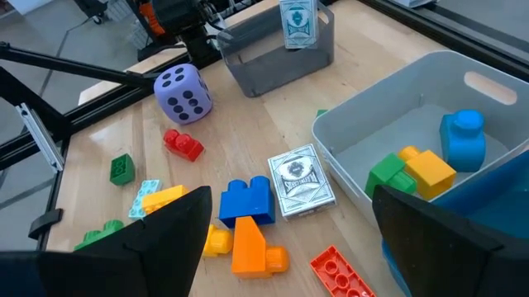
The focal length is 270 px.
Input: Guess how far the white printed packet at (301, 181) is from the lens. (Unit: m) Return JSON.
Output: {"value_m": 0.336}
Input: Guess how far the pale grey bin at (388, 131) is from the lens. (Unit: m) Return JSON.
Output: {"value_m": 0.359}
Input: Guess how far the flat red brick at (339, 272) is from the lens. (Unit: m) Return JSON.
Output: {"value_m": 0.264}
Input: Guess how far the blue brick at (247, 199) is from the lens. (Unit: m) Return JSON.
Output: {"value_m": 0.329}
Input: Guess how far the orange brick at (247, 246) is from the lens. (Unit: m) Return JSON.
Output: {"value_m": 0.293}
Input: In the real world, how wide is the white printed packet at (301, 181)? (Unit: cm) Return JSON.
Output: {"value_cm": 6.4}
